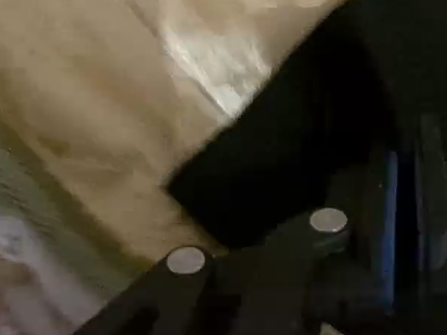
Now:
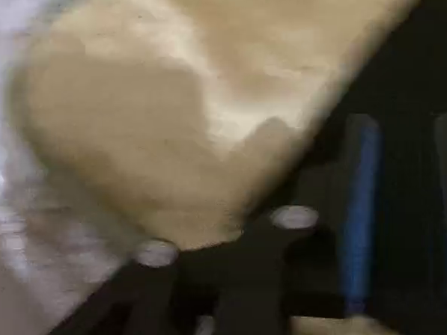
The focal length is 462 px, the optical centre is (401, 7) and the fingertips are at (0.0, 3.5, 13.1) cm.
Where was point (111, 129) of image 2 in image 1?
[30, 39]
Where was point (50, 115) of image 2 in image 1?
out of view
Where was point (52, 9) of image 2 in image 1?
out of view
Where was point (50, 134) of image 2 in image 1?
out of view
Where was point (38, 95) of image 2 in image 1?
out of view
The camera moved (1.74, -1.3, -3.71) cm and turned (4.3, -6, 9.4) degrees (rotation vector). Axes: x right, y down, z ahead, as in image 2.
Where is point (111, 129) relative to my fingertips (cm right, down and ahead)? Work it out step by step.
Same point in image 1: (30, 39)
Lens distortion: too large to triangulate
Depth ≈ 14.8 cm
Right of the camera ≈ -11.2 cm
Down from the camera ≈ 4.7 cm
From the fingertips = (right, down, depth) - fingertips = (-11.2, 4.7, 14.8) - (0.0, 3.5, 13.1) = (-11.2, 1.2, 1.7) cm
Between the fingers? no
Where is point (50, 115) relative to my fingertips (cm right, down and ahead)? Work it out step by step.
Same point in image 1: out of view, so can't triangulate
Depth ≈ 14.1 cm
Right of the camera ≈ -14.0 cm
Down from the camera ≈ 4.3 cm
From the fingertips = (right, down, depth) - fingertips = (-14.0, 4.3, 14.1) - (0.0, 3.5, 13.1) = (-14.0, 0.8, 1.0) cm
Between the fingers? no
